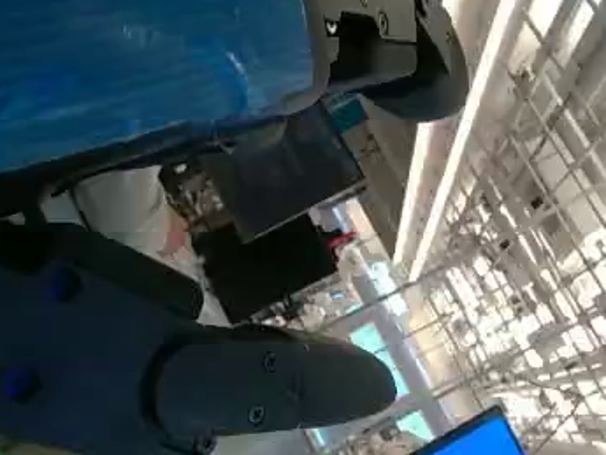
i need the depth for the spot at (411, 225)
555 centimetres.
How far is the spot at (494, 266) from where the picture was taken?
551 centimetres.
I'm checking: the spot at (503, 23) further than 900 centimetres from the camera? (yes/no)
No.
